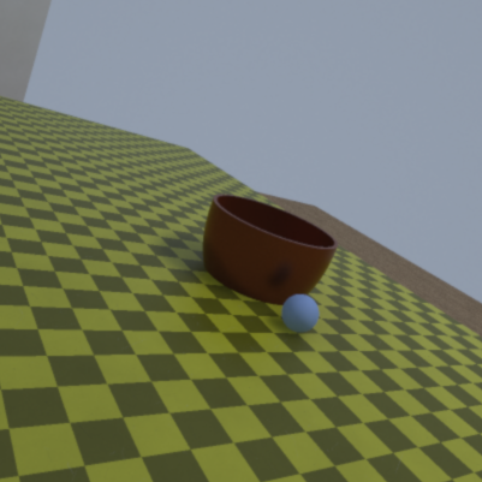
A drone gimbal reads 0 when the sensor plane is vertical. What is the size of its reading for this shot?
approx. 15°
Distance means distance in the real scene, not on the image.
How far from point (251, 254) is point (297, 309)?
approx. 8.1 cm
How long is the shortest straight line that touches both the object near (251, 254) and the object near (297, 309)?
approx. 2.4 cm
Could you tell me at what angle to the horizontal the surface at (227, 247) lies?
approx. 82°
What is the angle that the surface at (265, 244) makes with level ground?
approx. 88°
